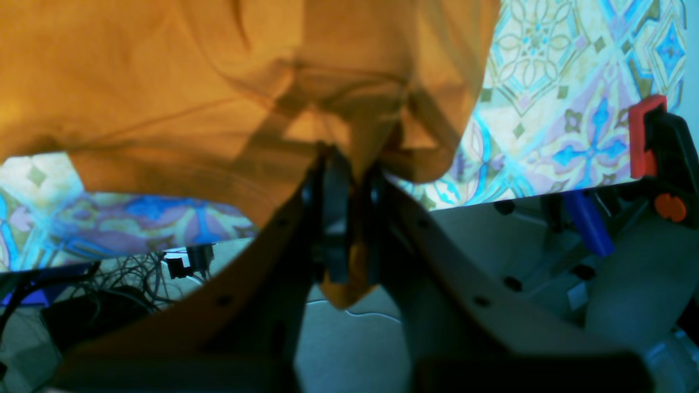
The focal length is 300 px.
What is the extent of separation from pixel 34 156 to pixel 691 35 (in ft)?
1.24

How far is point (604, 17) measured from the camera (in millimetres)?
172

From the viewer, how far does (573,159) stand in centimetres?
20.3

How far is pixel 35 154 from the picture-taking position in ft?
0.40

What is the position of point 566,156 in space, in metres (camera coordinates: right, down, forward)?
(0.147, -0.027, 0.201)

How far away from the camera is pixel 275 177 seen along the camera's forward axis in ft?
0.45

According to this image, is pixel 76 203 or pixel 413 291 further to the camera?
pixel 76 203

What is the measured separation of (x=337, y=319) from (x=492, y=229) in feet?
2.35

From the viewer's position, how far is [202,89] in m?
0.12

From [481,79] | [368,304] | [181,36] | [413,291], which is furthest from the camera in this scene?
[368,304]

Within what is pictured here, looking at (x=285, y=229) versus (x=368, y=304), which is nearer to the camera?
(x=285, y=229)

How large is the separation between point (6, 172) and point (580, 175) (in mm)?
320

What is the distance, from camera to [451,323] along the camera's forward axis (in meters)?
0.06

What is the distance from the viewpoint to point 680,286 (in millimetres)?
839

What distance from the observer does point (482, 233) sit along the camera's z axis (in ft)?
3.93

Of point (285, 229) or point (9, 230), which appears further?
point (9, 230)

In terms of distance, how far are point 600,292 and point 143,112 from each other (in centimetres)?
118.7

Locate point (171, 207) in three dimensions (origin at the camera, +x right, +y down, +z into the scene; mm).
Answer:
(-87, 5, 146)

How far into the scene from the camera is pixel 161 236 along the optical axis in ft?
0.49

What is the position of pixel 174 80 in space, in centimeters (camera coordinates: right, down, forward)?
(-6.9, -4.7, 11.9)

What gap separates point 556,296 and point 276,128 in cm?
176.9

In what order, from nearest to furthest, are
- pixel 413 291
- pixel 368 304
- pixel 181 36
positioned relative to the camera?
pixel 413 291 < pixel 181 36 < pixel 368 304

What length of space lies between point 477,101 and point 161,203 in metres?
0.17
